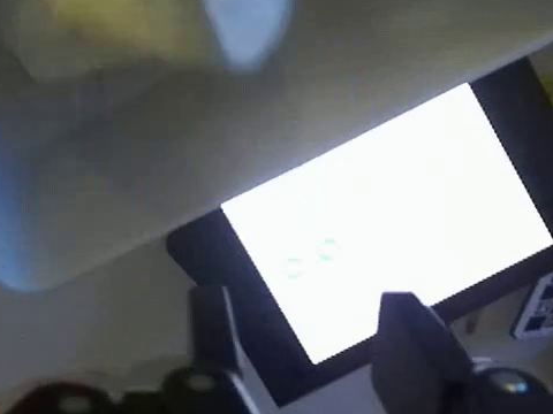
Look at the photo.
Q1. I'd like the distance from the camera to the point at (25, 372).
A1. The camera is 0.76 m from the point at (25, 372).

Q2. How far does the point at (449, 114) lie from the point of view of this shot?
A2. It's about 0.64 m away.

Q3. what depth is the point at (32, 370) at
A3. Estimated at 0.76 m.

Q4. Quick one: depth of the point at (494, 38)?
A4. I'd say 0.51 m.

Q5. Which is nearest the camera out of the point at (209, 152) and the point at (514, 82)?
A5. The point at (209, 152) sits closer.

